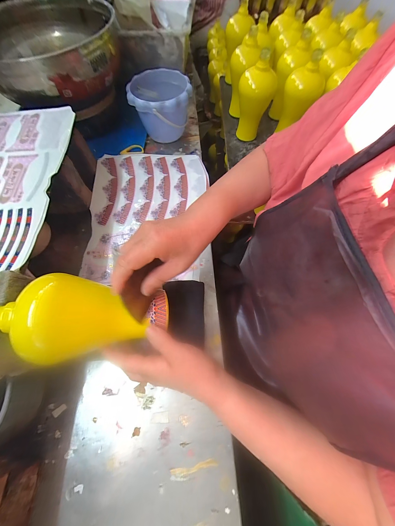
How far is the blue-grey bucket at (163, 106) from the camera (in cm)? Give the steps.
Edge pixels: (159, 68), (159, 143)
Physical span ≈ 20.2 cm
Apparent span = 143 - 68 = 75 px
Focal length ≈ 190 px
Distance from the camera = focal length * physical span / apparent span = 190 * 20.2 / 75 = 51.2 cm
